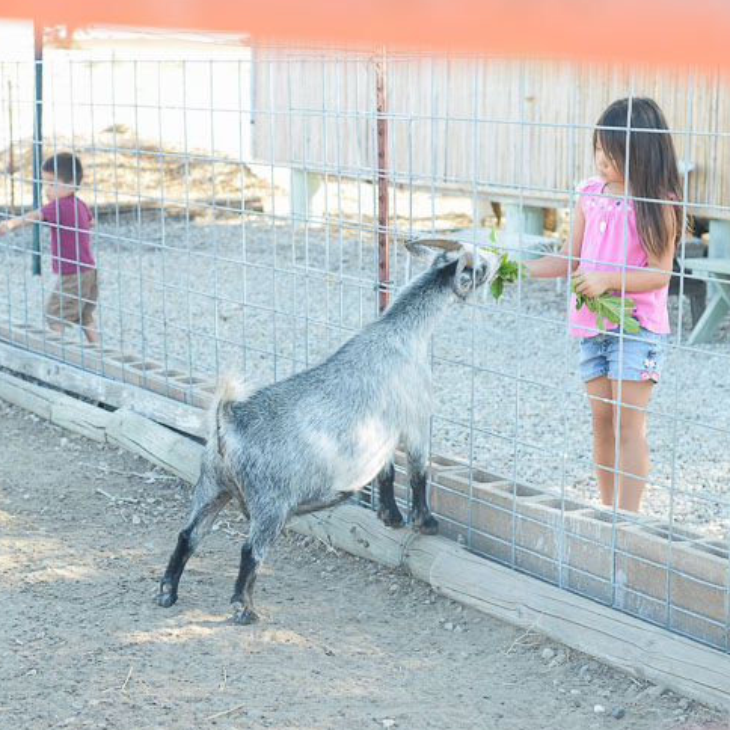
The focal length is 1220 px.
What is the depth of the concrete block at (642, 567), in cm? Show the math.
Edge pixels: (642, 526), (638, 617)
Physical size ≈ 28.1 cm
Size in the image = √((642 − 638)² + (617 − 526)²) = 91 px
Depth = focal length × physical size / size in the image = 1220 × 28.1 / 91 = 376.7 cm
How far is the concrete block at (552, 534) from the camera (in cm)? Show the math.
Edge pixels: (548, 494), (548, 580)
Physical size ≈ 29.1 cm
Size in the image = 580 − 494 = 86 px
Depth = focal length × physical size / size in the image = 1220 × 29.1 / 86 = 412.8 cm
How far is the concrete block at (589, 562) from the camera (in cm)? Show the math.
Edge pixels: (584, 506), (596, 599)
Physical size ≈ 30.4 cm
Size in the image = √((596 − 584)² + (599 − 506)²) = 94 px
Depth = focal length × physical size / size in the image = 1220 × 30.4 / 94 = 394.6 cm
